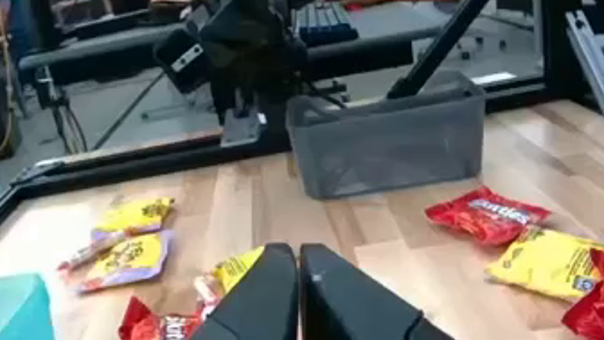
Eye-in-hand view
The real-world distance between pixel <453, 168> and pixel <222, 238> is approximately 23.8 cm.
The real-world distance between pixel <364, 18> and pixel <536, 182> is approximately 80.5 cm.
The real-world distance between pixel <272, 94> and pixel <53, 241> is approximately 31.8 cm.
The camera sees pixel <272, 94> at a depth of 74.1 cm.
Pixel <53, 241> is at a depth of 61.1 cm.
